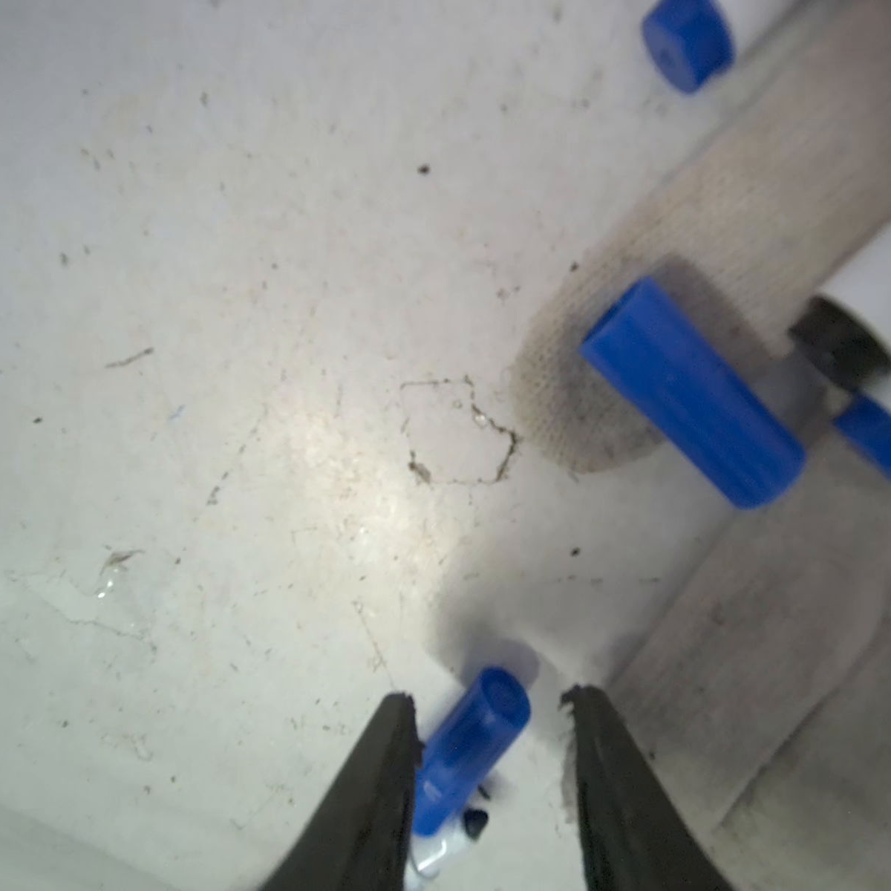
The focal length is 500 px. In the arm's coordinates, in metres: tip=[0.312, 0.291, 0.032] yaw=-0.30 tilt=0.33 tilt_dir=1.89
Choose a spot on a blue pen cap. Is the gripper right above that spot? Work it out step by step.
Blue pen cap: pixel (869, 425)
Going straight down, the gripper lands at: (484, 705)
Gap right in the picture ≈ 0.055 m
Gap up in the picture ≈ 0.056 m
Picture right, in the arm's axes = (cos(yaw), sin(yaw)) = (cos(-0.30), sin(-0.30)) = (0.955, -0.296)
Picture up, in the arm's axes = (-sin(yaw), cos(yaw)) = (0.296, 0.955)
Move = gap right × picture right + gap up × picture up = 0.055 × (0.955, -0.296) + 0.056 × (0.296, 0.955) = (0.069, 0.037) m
New position = tip + move = (0.312, 0.291) + (0.069, 0.037) = (0.381, 0.328) m
Length of the move = √(0.069² + 0.037²) = 0.078 m
Lined up (within 0.02 m)? 0.078 ≥ 0.02, so no
